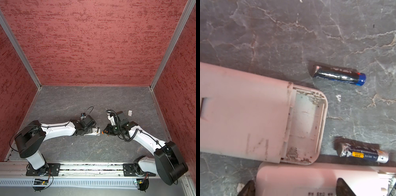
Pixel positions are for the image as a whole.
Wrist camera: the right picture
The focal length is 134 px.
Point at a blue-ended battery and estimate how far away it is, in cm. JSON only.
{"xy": [339, 76], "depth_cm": 10.4}
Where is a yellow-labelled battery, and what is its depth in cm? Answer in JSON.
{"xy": [362, 154], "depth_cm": 10.7}
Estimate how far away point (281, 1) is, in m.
0.105
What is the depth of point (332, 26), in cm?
11.1
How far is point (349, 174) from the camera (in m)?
0.099
